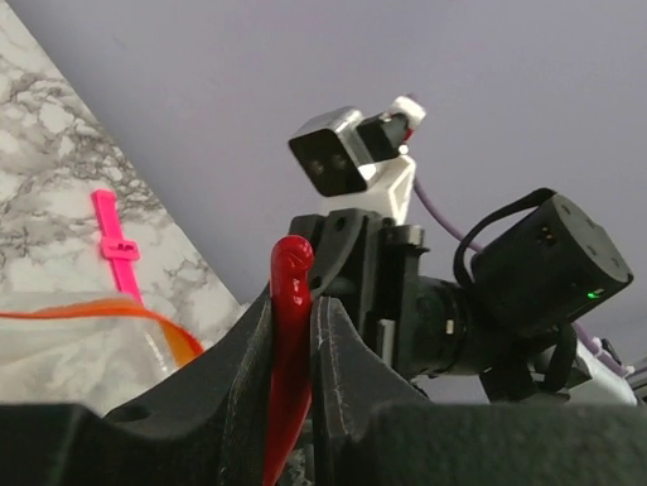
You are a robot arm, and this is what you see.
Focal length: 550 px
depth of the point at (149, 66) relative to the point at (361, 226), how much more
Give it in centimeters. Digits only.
48.9
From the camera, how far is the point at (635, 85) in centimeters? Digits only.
63.7
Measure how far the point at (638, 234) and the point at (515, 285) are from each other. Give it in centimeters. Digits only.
51.5
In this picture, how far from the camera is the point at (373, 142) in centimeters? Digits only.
28.2
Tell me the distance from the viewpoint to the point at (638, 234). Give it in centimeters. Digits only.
70.1
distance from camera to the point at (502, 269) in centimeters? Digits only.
29.1
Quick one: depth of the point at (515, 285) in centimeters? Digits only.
28.7
